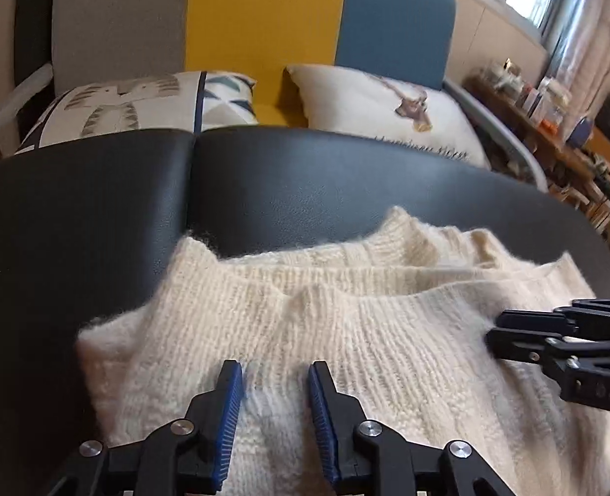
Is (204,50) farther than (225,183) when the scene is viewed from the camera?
Yes

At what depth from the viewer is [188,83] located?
0.515 m

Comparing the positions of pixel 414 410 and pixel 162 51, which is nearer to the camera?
pixel 414 410

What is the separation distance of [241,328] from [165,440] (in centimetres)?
7.0

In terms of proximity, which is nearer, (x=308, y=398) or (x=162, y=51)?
(x=308, y=398)

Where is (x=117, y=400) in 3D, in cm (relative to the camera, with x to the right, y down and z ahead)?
(-7.7, 6.2, 9.7)

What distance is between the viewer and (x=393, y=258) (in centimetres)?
18.8

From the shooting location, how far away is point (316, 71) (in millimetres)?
638

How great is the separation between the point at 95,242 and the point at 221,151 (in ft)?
0.456

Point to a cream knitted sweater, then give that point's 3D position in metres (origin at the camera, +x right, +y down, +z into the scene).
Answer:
[371, 328], at (0.033, 0.039, 0.144)

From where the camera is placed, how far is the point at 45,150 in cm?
23.3

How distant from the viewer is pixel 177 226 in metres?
0.198

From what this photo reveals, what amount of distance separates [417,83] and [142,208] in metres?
0.857

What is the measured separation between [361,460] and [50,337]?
17.2 centimetres

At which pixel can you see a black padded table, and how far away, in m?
(74, 219), 0.181 m

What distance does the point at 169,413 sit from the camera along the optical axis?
94 mm

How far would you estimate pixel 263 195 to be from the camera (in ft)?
0.765

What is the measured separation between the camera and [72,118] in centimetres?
40.6

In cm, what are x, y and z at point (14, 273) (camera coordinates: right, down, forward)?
(-20.1, 0.9, 14.0)

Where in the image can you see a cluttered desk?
[569, 120]
